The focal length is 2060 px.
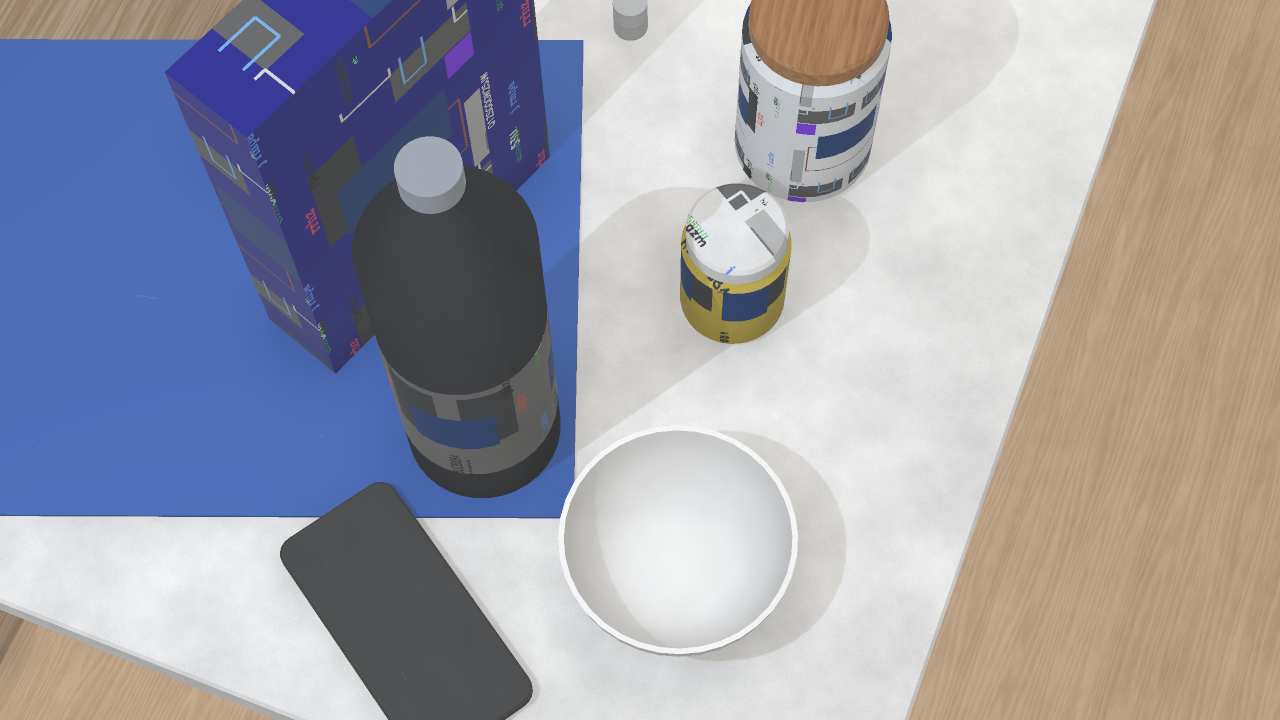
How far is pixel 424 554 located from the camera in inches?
45.06

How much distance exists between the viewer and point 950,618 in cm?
209.4

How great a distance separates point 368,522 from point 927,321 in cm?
34.5

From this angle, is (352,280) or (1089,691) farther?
(1089,691)

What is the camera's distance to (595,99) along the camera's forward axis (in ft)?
4.17

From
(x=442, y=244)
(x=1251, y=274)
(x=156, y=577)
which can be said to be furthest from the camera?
(x=1251, y=274)

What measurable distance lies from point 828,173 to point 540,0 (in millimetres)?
229

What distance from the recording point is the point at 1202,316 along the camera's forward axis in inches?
87.55

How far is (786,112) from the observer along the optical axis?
1143mm

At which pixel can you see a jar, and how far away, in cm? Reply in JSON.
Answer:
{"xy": [810, 93], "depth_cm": 112.1}

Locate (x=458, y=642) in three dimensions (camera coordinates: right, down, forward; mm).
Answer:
(-99, 154, 1125)

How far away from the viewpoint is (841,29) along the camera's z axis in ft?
3.66

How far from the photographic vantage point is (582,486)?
1119 mm

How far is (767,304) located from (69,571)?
1.374ft

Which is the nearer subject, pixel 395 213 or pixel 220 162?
pixel 395 213

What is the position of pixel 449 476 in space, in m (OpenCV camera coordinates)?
(-0.106, 0.065, 1.142)

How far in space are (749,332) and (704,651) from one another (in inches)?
7.97

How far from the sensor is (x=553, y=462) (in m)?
1.17
